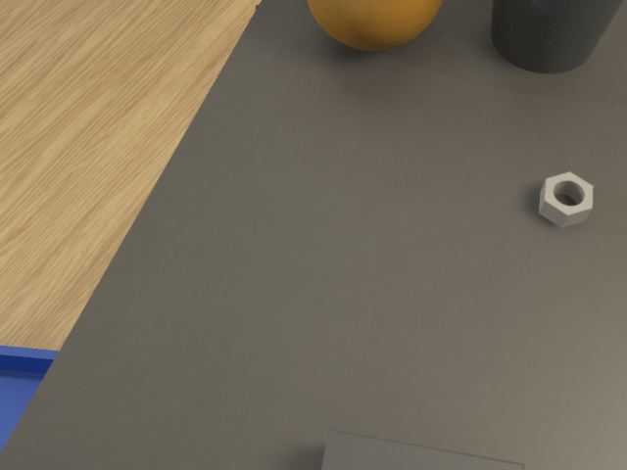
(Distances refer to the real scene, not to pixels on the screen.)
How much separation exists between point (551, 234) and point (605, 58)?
10.8 centimetres

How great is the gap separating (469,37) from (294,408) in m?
0.21

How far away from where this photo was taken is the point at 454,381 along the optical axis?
0.28 m

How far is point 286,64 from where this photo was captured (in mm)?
362

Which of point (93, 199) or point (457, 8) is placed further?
point (93, 199)

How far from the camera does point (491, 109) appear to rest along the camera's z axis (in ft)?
1.13

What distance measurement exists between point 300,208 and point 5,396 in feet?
1.38

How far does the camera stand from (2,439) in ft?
1.97

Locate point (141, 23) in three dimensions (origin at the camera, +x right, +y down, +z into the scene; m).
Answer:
(-0.434, -0.535, 1.864)

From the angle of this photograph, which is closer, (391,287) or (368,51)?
(391,287)

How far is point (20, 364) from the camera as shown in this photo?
0.62 m

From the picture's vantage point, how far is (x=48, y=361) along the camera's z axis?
23.70 inches

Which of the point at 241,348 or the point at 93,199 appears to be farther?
the point at 93,199

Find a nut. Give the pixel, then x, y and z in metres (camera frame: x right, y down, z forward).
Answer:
(569,189), at (0.109, -0.019, 0.314)

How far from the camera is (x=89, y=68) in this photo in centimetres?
178.9

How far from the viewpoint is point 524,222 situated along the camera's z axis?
1.023 feet

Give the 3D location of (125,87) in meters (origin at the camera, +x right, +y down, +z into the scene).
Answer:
(-0.445, -0.350, 1.753)

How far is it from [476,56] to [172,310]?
192 millimetres
